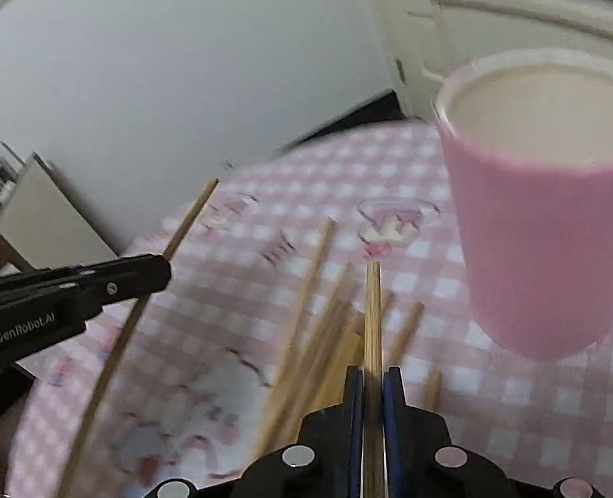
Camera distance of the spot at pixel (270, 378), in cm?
20.6 centimetres.
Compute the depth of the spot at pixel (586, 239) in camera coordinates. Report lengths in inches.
3.8 inches.
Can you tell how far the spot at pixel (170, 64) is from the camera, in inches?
50.5 inches.
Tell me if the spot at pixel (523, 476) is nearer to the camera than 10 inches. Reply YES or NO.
YES.
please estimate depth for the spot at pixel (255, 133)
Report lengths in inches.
61.5 inches.
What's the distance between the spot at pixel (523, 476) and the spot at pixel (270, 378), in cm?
13.4 centimetres.
